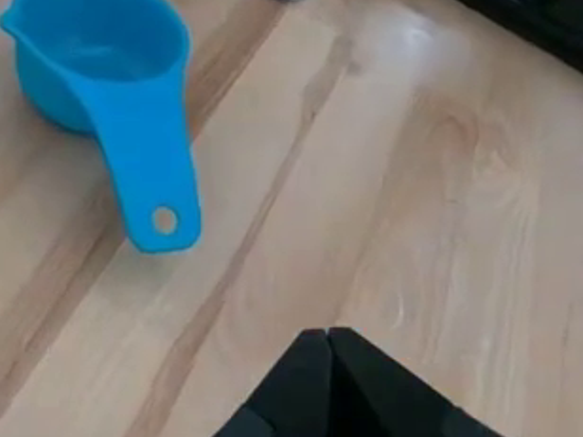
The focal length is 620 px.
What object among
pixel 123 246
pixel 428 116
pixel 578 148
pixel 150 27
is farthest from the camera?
pixel 578 148

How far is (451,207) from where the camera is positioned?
0.326m

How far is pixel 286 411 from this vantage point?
0.234 feet

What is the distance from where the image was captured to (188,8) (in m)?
0.343

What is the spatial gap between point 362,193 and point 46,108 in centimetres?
15.1

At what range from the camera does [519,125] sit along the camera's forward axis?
15.79 inches

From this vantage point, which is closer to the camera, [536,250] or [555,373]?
[555,373]

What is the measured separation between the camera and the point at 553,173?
383 mm

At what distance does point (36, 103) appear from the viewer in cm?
25.6

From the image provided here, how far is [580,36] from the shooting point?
0.465 metres

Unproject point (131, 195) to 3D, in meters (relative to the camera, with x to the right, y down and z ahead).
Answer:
(-0.056, -0.008, 0.213)

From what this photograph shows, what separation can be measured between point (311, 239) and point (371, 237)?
0.108 ft

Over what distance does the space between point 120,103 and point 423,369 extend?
0.531 feet

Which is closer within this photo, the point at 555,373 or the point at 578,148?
the point at 555,373

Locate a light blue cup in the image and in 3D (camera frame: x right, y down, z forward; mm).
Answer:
(101, 44), at (-87, -79, 279)

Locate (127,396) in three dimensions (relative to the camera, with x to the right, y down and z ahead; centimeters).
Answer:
(-5.5, 6.0, 20.1)

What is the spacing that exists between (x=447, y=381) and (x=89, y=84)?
0.186m

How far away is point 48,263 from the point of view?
8.63 inches
